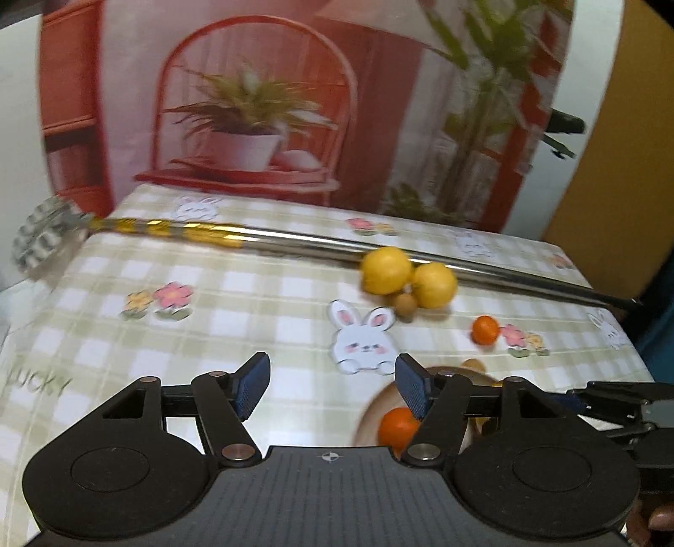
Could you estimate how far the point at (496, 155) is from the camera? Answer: 0.658 m
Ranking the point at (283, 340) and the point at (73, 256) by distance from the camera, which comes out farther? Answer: The point at (73, 256)
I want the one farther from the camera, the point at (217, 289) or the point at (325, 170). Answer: The point at (325, 170)
